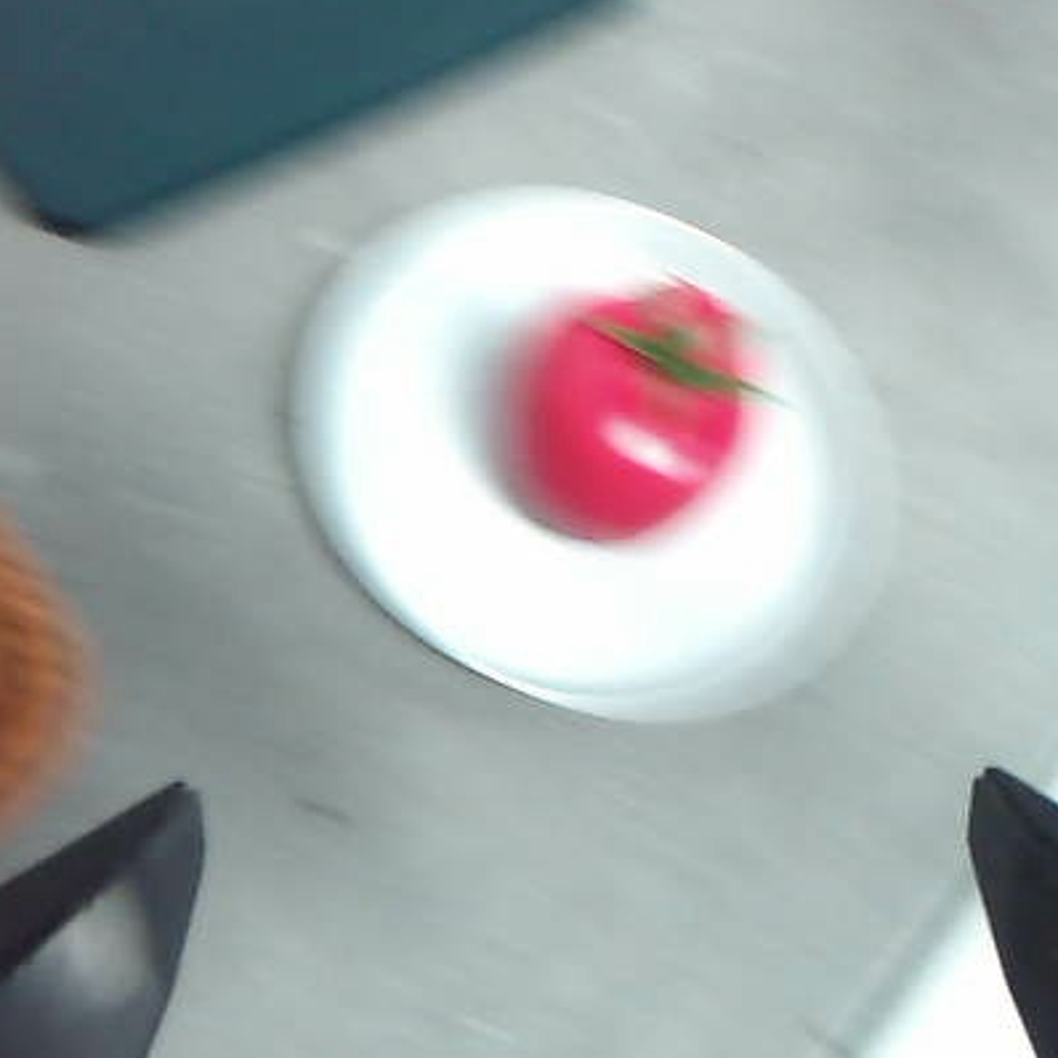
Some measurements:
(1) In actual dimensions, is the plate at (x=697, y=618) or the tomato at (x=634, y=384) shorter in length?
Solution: the tomato
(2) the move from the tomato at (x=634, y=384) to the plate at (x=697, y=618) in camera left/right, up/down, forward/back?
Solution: right 0.02 meters, down 0.07 meters and forward 0.04 meters
